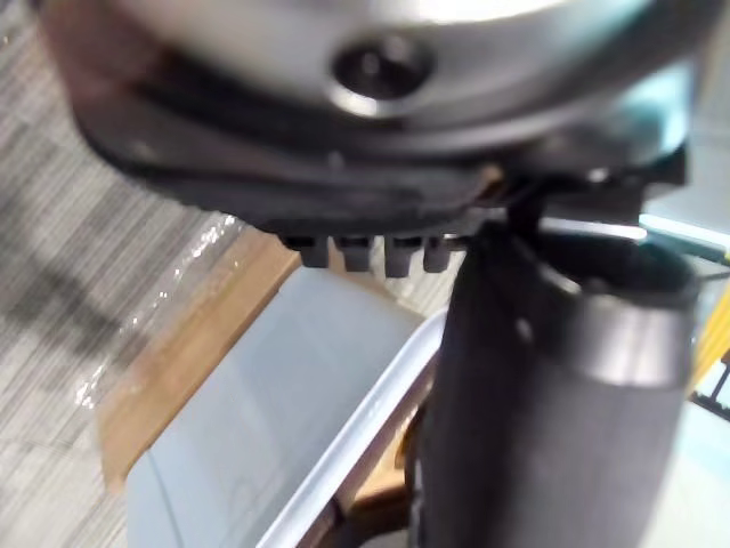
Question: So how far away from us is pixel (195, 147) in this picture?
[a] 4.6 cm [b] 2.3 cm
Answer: [a]

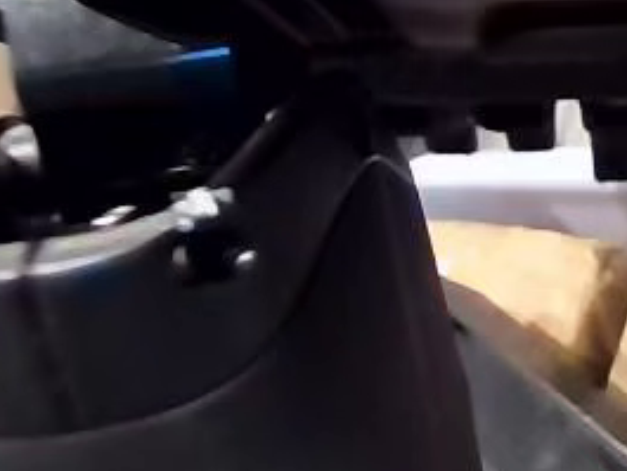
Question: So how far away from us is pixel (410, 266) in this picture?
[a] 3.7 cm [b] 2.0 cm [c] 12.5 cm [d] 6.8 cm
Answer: [d]

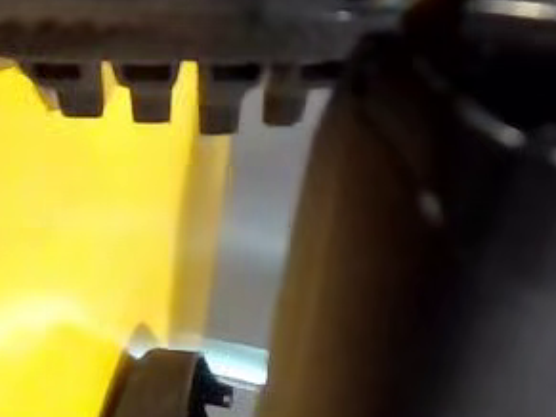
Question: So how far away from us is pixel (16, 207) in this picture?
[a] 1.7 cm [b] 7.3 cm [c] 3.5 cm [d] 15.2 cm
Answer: [d]

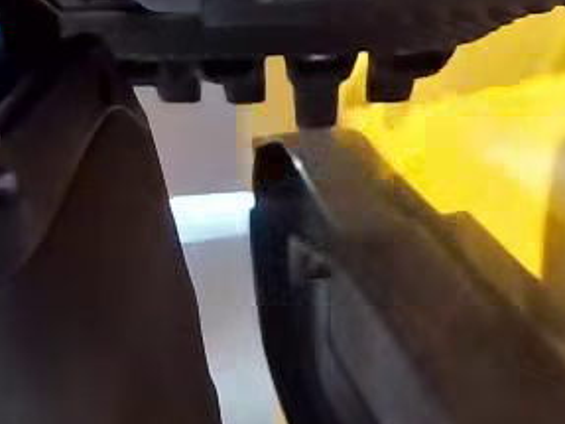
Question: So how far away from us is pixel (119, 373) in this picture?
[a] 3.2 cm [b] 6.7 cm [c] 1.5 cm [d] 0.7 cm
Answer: [b]

